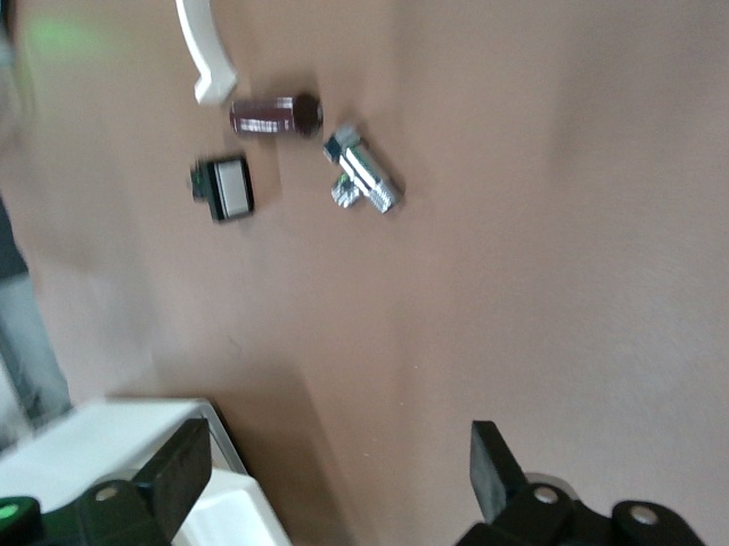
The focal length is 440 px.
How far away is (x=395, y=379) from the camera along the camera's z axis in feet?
1.157

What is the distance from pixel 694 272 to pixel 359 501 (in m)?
0.365

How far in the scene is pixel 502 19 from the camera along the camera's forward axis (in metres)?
0.220

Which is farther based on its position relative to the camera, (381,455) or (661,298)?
(381,455)

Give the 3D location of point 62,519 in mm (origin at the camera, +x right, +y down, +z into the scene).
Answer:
(-71, 56, 102)

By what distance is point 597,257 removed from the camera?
23.7 centimetres

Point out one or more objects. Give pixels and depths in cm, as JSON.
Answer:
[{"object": "metal fitting", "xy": [362, 173], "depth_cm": 27.5}]

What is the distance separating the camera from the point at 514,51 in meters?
0.222

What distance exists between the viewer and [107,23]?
0.384 meters

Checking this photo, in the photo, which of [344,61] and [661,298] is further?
[344,61]

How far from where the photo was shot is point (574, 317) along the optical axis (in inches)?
10.08

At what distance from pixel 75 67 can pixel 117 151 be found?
0.088 m

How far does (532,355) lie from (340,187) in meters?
0.164

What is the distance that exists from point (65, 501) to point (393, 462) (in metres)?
0.308

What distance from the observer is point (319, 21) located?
274mm

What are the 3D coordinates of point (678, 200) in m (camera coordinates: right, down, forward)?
(0.147, -0.037, 0.208)

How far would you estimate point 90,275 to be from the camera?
0.591 metres

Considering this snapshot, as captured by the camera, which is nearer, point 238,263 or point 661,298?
point 661,298
